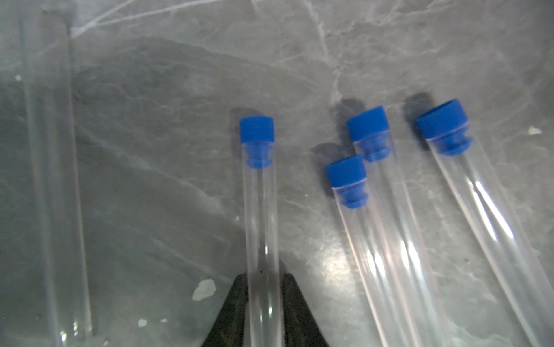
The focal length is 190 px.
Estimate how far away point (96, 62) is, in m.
0.086
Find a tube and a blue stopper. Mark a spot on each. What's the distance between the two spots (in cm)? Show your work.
Tube: at (458, 153), depth ≈ 8.0 cm
Blue stopper: at (347, 174), depth ≈ 8.1 cm
Offset across the image ≈ 4.6 cm
Depth offset = 8.1 - 8.0 = 0.1 cm
Distance = sqrt(offset across the image^2 + depth offset^2) = sqrt(4.6^2 + 0.1^2) = 4.6 cm
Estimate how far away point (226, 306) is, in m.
0.070
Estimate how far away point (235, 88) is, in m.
0.085
